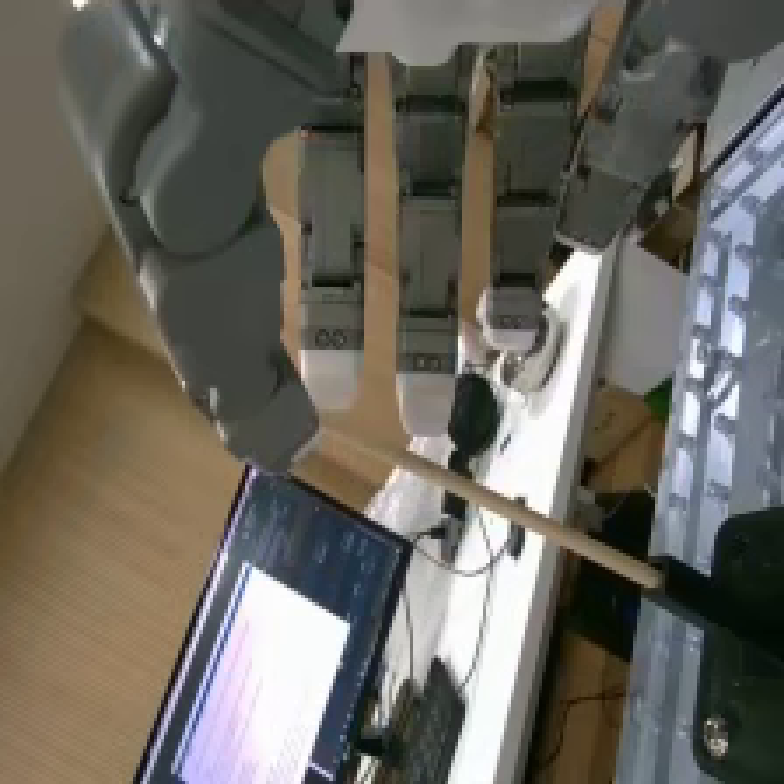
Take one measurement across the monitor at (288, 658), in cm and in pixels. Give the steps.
Actual size ≈ 31.8 cm
Opposite edges: (194, 624), (372, 688)
Size in the image = √((372 - 194)² + (688 - 624)²) = 189 px
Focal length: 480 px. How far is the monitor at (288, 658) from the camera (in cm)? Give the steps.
Depth = focal length × actual size / size in the image = 480 × 31.8 / 189 = 80.8 cm
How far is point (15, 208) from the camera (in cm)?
190.3
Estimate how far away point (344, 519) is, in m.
0.846
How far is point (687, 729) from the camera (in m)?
0.186
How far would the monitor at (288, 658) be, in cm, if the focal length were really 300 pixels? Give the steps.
Depth = focal length × actual size / size in the image = 300 × 31.8 / 189 = 50.5 cm
